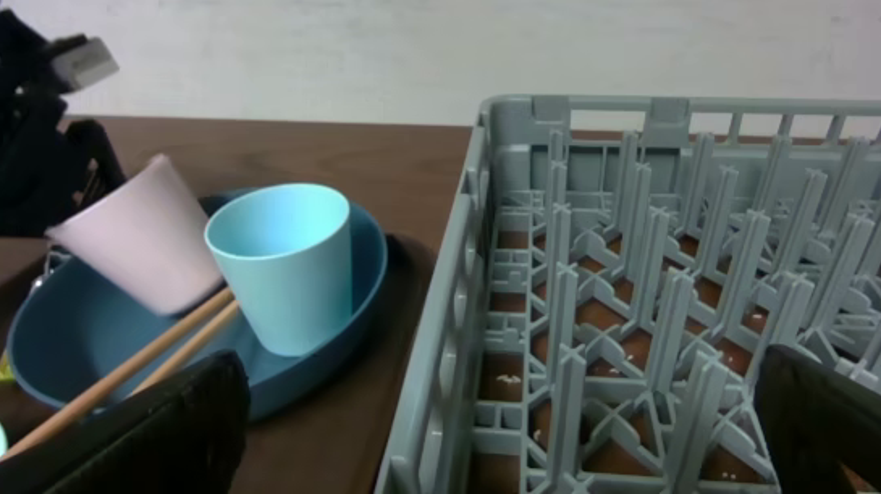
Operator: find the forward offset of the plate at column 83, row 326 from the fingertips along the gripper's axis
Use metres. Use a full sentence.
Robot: Measured along the approach axis, the fingertips are short of the plate at column 83, row 326 by 0.179 m.
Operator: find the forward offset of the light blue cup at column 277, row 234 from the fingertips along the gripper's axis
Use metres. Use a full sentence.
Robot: Measured along the approach axis, the fingertips are short of the light blue cup at column 277, row 234 by 0.206 m.
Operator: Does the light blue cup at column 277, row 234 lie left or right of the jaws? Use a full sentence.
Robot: For alignment with the light blue cup at column 277, row 234, the direction of travel is left.
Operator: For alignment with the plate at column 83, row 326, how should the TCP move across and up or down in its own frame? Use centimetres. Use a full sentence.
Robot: The in-plane displacement from the gripper axis to the plate at column 83, row 326 amounts to 24.5 cm to the left and 12.7 cm down.
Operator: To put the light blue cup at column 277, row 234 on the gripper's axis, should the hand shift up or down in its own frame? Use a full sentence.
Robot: In gripper coordinates, pointing straight at the light blue cup at column 277, row 234 requires the gripper to move down.
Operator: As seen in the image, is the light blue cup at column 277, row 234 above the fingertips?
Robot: Yes.
